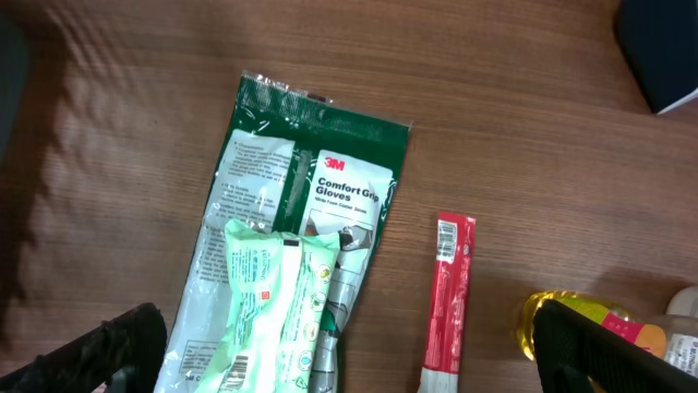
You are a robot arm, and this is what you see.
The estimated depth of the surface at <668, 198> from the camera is 323 millimeters.
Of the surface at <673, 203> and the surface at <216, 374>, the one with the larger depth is the surface at <673, 203>.
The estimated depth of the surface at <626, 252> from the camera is 311 millimeters.
